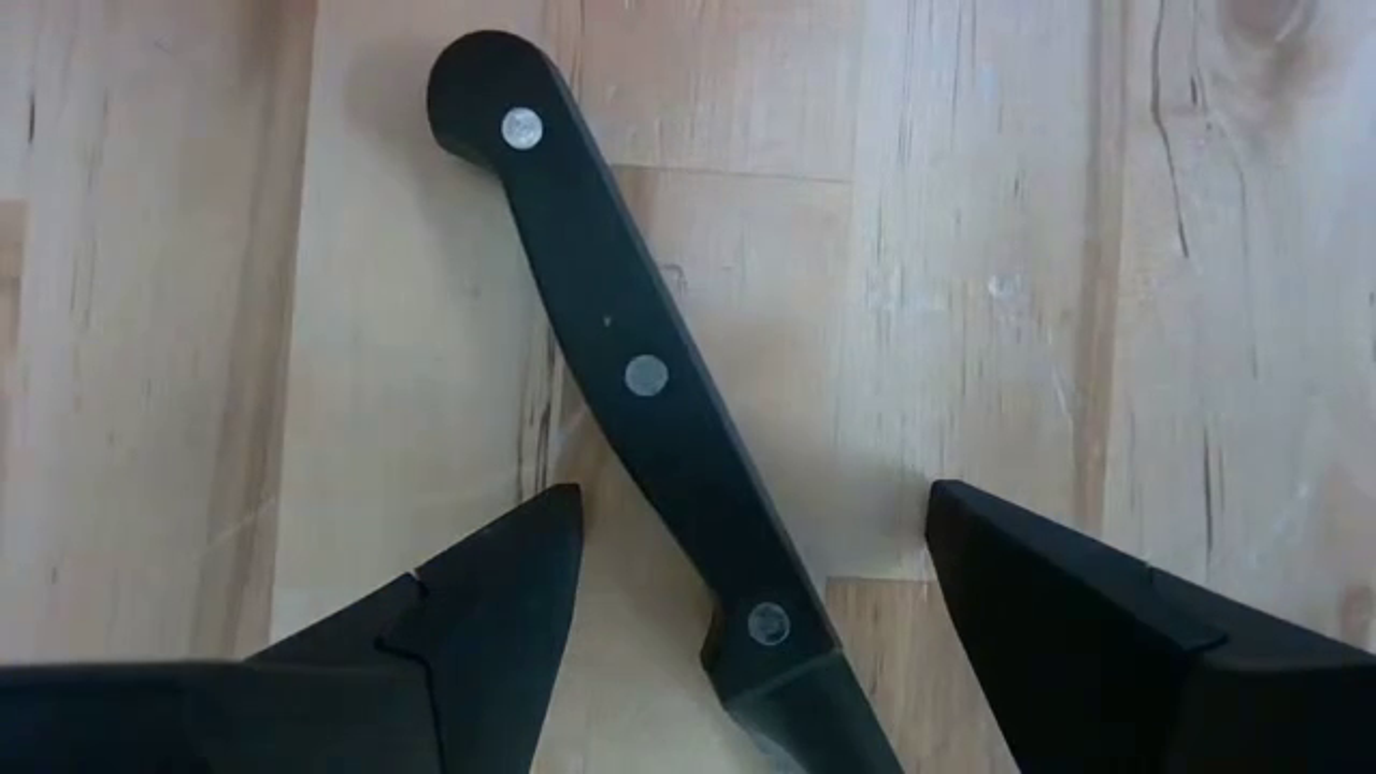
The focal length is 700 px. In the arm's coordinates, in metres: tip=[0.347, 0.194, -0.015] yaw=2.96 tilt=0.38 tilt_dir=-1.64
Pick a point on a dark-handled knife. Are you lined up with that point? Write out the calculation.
Dark-handled knife: at (643, 388)
Where the gripper would land: (773, 506)
Gap right in the image ≈ -0.019 m
Gap up in the image ≈ 0.018 m
Image right, in the arm's axes = (cos(yaw), sin(yaw)) = (cos(2.96), sin(2.96)) = (-0.984, 0.181)
Image up, in the arm's axes = (-sin(yaw), cos(yaw)) = (-0.181, -0.984)
Move = gap right × image right + gap up × image up = -0.019 × (-0.984, 0.181) + 0.018 × (-0.181, -0.984) = (0.015, -0.021) m
Goal = tip + move = (0.347, 0.194) + (0.015, -0.021) = (0.362, 0.173) m
Length of the move = √(0.015² + (-0.021)²) = 0.026 m
Lined up (within 0.02 m)? 0.026 ≥ 0.02, so no
